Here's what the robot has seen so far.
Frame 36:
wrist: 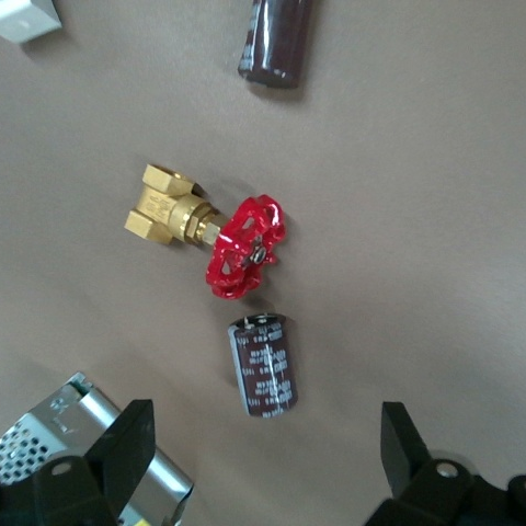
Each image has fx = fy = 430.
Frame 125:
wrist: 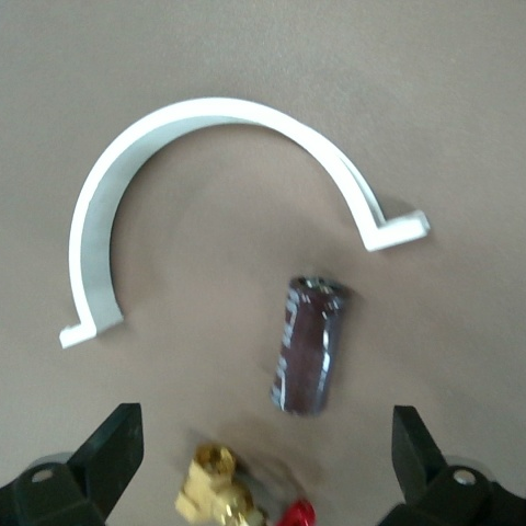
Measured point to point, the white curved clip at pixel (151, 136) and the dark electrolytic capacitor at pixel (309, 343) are 12.4 cm apart.
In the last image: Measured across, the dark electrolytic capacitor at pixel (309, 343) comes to 2.6 cm.
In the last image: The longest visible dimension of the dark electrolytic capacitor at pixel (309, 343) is 6.5 cm.
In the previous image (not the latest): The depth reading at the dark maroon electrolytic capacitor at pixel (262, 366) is 21.2 cm.
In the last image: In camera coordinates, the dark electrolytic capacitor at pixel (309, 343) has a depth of 19.5 cm.
